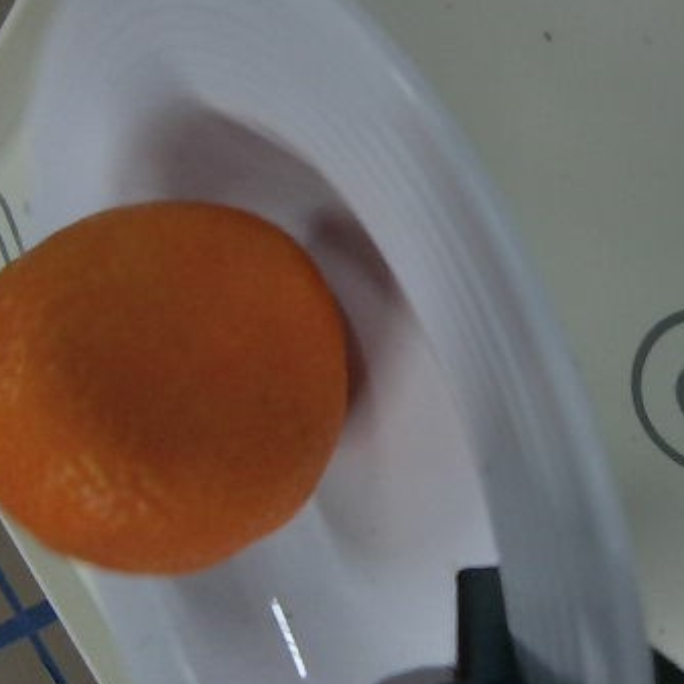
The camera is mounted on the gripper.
### lateral delta fingertips to the orange
6 cm left.

### Work out whether, in its camera frame, the gripper shifts up or down to point straight at the orange.
Up.

